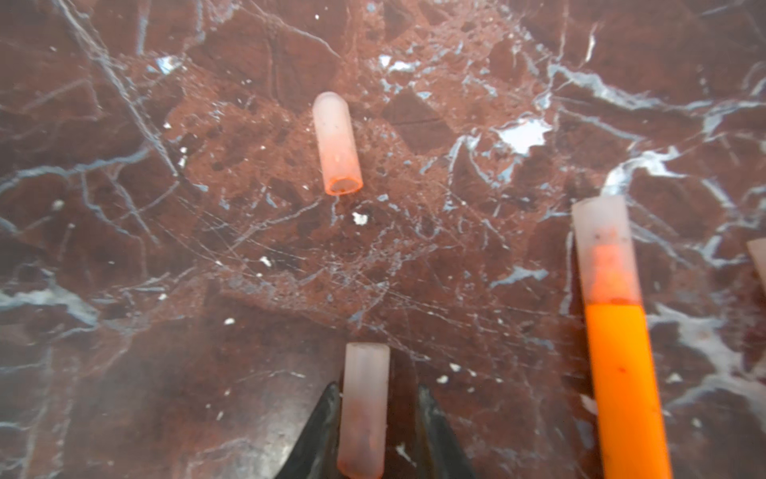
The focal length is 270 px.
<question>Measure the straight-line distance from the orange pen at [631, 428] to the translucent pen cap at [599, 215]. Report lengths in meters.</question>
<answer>Roughly 0.063 meters in a straight line.</answer>
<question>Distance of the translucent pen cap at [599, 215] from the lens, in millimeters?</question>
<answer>I'd estimate 95 millimeters.</answer>
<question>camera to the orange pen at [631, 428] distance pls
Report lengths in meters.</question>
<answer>Looks like 0.082 meters.</answer>
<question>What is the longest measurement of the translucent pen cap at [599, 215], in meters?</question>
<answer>I'd put the translucent pen cap at [599, 215] at 0.035 meters.</answer>
